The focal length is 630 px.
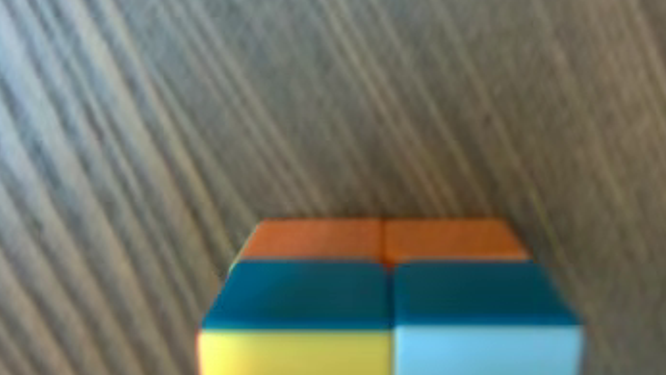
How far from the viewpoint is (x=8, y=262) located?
5.26 inches

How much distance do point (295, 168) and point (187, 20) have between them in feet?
0.11

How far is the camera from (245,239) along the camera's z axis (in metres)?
0.13

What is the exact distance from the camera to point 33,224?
132 mm

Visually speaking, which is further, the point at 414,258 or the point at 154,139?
the point at 154,139

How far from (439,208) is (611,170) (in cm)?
3.5

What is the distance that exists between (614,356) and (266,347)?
0.291ft

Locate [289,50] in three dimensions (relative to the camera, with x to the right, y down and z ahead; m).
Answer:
(-0.008, -0.025, 0.121)

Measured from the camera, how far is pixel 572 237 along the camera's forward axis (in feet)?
0.41

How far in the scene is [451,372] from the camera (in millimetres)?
76

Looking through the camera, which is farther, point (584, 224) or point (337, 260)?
point (584, 224)

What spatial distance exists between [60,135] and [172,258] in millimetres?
31

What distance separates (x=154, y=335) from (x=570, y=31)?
0.341 feet

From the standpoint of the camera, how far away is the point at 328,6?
4.69 inches

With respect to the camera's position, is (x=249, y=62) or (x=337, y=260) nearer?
(x=337, y=260)

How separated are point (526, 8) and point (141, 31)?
0.234ft

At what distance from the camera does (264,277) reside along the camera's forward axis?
0.09m

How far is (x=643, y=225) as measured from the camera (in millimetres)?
122

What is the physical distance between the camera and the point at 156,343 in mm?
135

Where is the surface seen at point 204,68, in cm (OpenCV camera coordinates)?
(-2.3, -2.2, 12.3)

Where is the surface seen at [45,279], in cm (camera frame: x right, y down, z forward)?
(-5.8, 1.9, 13.4)
